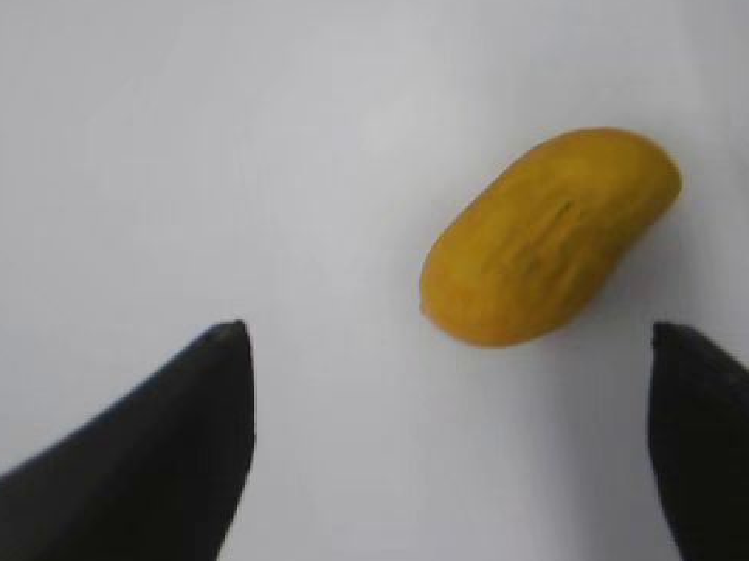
How long is the orange-yellow oval fruit please? Tell me briefly.
close to 10.6cm
Ignore everything else; how wide is the orange-yellow oval fruit? Tell me briefly.
Around 5.7cm across.
Camera distance of the orange-yellow oval fruit? Tell me briefly.
Estimated at 28.3cm.
